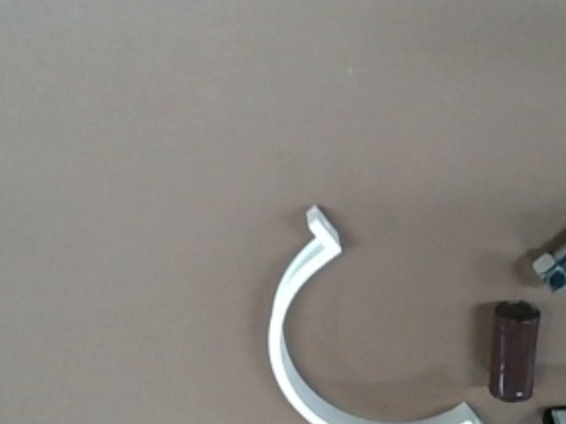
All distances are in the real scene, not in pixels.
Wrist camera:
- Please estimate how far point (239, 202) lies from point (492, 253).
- Approx. 0.161 m
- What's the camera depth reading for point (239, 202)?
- Approx. 0.477 m
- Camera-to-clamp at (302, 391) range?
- Approx. 0.501 m
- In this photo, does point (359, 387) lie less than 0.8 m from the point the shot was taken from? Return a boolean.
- True
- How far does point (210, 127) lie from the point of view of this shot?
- Approx. 0.464 m
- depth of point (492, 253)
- Approx. 0.475 m
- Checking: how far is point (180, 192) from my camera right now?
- Approx. 0.478 m
